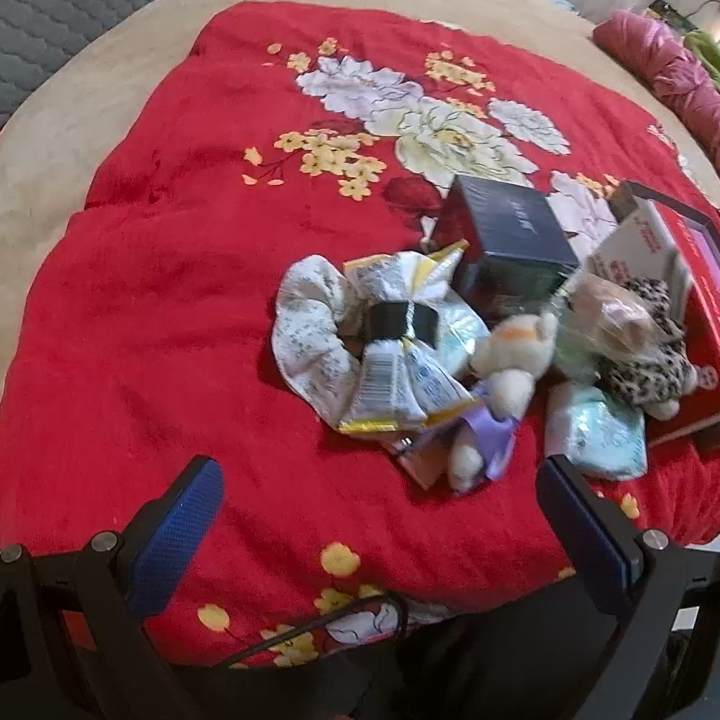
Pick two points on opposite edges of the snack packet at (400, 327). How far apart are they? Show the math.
Physical span ≈ 9.2 cm
Endpoints: (396, 253), (407, 429)
Span in pixels = √((407 − 396)² + (429 − 253)²) = 176 px
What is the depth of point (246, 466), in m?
0.185
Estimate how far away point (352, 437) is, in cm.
20.2
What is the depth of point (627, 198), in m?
0.342
